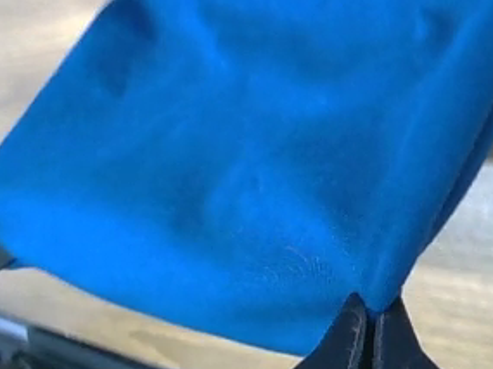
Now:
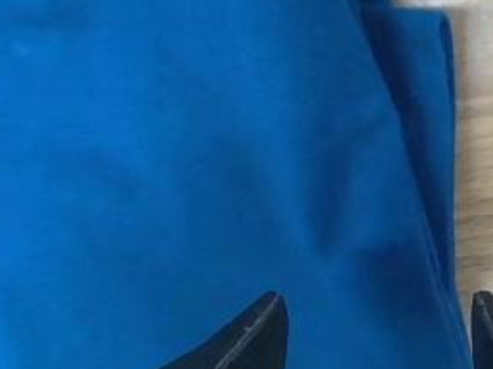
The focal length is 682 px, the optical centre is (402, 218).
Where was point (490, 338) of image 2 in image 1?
on the gripper
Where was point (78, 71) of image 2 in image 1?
out of view
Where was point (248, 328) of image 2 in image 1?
on the gripper
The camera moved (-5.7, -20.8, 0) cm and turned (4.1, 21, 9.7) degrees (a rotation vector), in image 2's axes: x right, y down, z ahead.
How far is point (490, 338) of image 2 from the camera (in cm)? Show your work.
In image 1: it moves with the camera, so can't triangulate
Depth by eye ≈ 12.0 cm
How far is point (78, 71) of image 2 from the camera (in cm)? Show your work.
In image 1: out of view, so can't triangulate
Depth by eye ≈ 16.7 cm
